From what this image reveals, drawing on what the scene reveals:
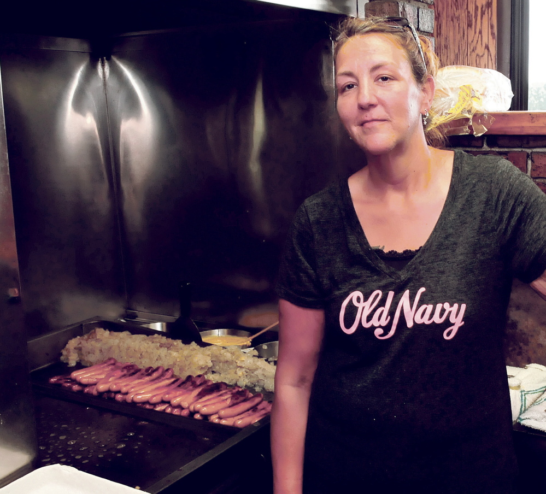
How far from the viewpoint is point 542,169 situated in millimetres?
2111

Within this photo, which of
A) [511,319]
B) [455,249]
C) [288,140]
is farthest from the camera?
[288,140]

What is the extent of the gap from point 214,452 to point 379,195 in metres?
0.90

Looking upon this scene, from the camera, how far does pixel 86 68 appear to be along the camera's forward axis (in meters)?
3.21

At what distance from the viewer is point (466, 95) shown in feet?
7.61

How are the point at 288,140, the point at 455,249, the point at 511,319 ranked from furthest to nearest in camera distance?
the point at 288,140
the point at 511,319
the point at 455,249

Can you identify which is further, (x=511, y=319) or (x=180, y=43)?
(x=180, y=43)

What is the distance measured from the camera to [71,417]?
7.07 feet

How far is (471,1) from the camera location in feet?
9.43

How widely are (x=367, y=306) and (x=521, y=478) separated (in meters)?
0.89

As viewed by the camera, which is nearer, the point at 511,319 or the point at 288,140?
the point at 511,319

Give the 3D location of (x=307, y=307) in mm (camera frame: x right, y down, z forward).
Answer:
(83, 146, 1428)

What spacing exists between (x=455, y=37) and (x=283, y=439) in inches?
88.8

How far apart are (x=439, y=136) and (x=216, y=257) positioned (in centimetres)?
149

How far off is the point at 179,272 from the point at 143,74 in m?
1.09

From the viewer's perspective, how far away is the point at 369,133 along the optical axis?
1.36 metres

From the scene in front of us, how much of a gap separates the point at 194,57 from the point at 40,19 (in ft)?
2.40

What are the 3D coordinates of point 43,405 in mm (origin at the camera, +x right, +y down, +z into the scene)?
(-884, 611, 2277)

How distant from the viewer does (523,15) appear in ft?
9.49

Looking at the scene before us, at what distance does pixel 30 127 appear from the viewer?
2.93m

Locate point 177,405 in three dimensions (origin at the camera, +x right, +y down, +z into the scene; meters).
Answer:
(-0.35, 0.58, 2.16)

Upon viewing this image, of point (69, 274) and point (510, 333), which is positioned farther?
point (69, 274)

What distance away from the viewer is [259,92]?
281 centimetres
